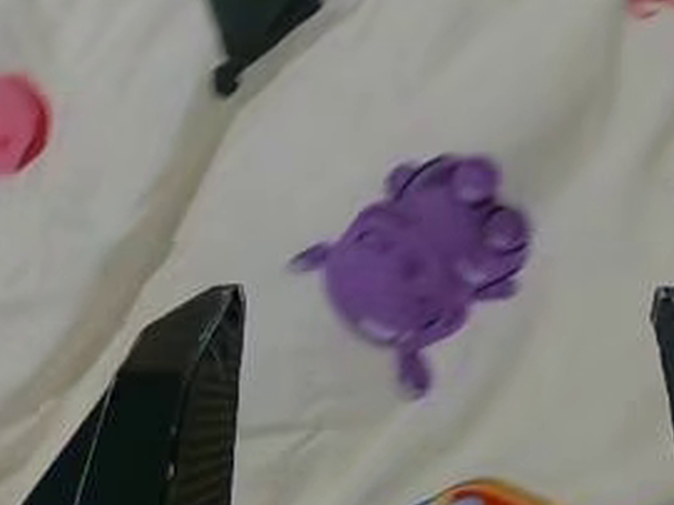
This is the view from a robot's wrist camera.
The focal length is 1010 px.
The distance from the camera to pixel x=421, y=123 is 53.7 cm.
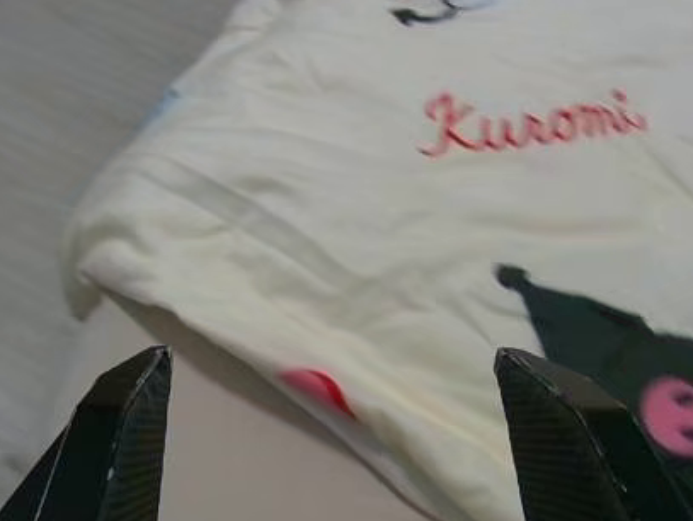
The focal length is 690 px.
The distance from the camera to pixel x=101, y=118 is 99.7 cm.
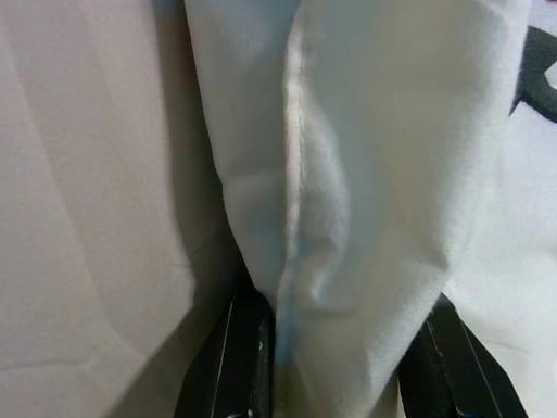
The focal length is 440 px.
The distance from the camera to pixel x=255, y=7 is 6.8 cm.
